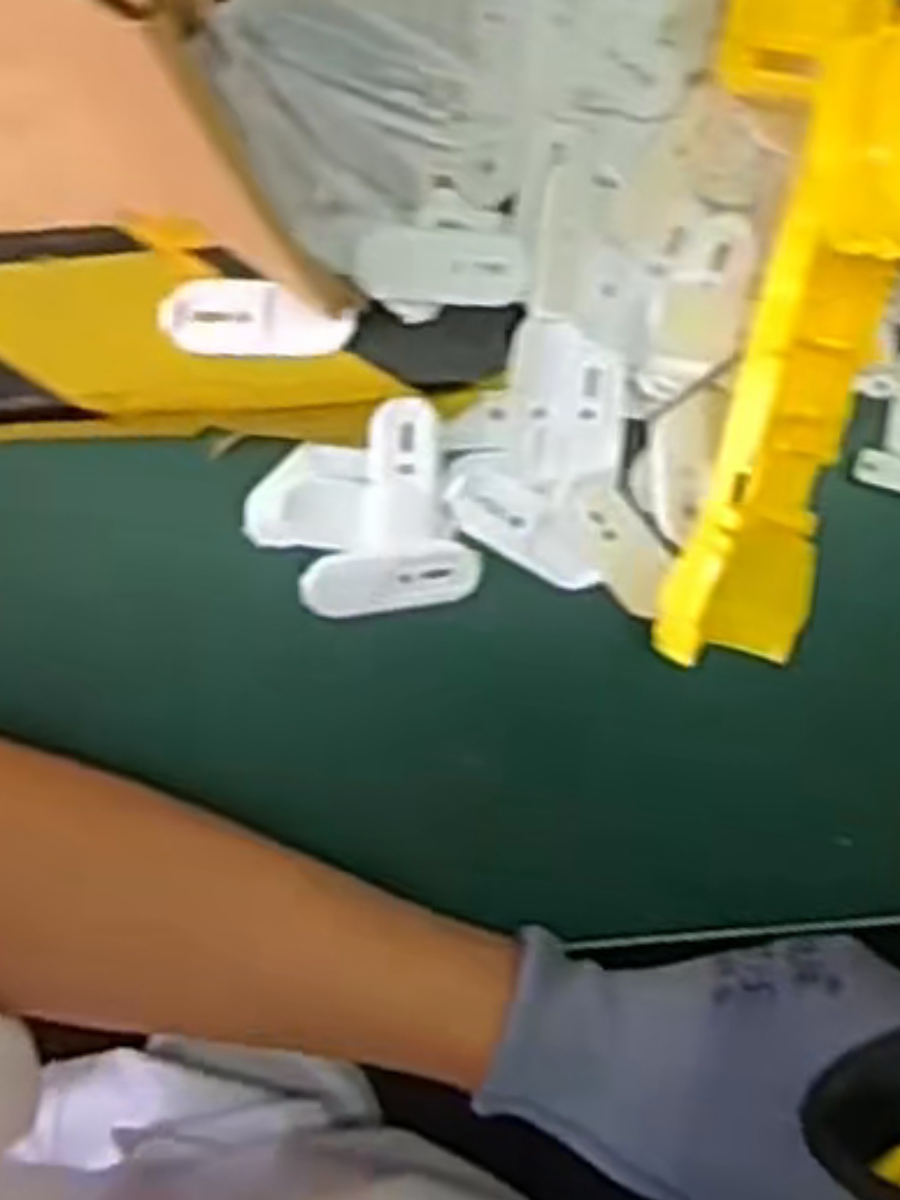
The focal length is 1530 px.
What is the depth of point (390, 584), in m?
0.437
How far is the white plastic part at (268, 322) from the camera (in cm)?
42.5
